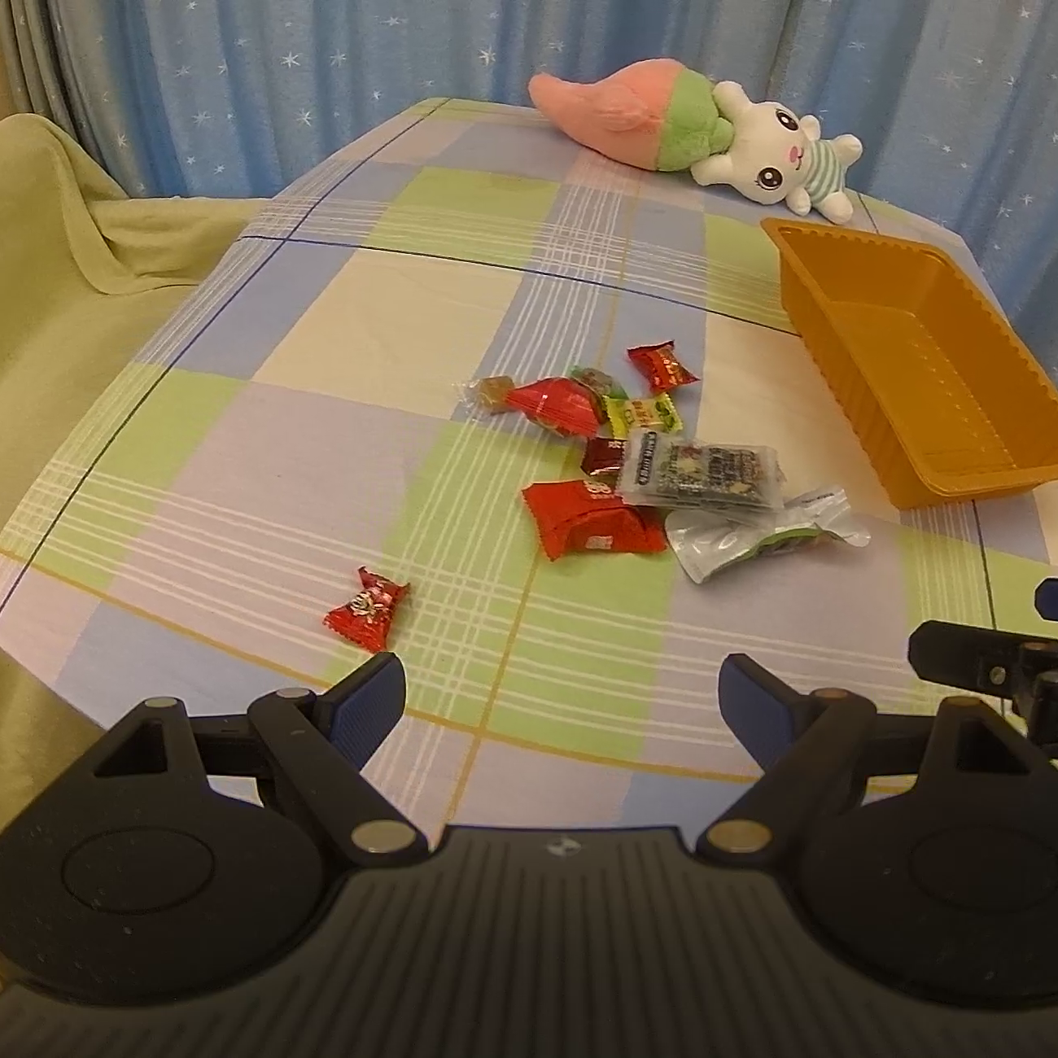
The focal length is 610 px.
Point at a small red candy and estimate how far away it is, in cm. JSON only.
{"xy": [657, 361], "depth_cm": 38.5}
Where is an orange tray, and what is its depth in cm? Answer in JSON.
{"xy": [950, 409], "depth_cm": 42.2}
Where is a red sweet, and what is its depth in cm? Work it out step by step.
Position in the image: (363, 622)
Edges: (351, 641), (378, 574)
Size in pixels = √((378 - 351)² + (641 - 574)²) = 72 px
True size ≈ 3.4 cm
Distance from the camera = focal length · true size / size in pixels = 610 · 3.4 / 72 = 28.8 cm
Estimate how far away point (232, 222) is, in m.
0.842
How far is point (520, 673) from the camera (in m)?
0.277
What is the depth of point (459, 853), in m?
0.057
